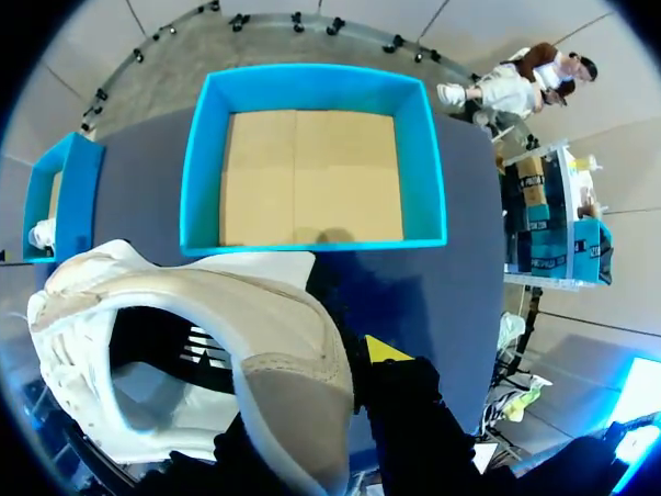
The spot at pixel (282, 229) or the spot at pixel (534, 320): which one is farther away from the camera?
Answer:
spot at pixel (534, 320)
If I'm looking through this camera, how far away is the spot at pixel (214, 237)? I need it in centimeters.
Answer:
37.1
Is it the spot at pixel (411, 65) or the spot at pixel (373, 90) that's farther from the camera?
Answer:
spot at pixel (411, 65)
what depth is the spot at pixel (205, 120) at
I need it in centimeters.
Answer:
29.0
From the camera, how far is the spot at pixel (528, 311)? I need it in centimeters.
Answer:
142.3
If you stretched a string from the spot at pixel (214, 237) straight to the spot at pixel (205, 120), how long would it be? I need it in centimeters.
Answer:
20.2
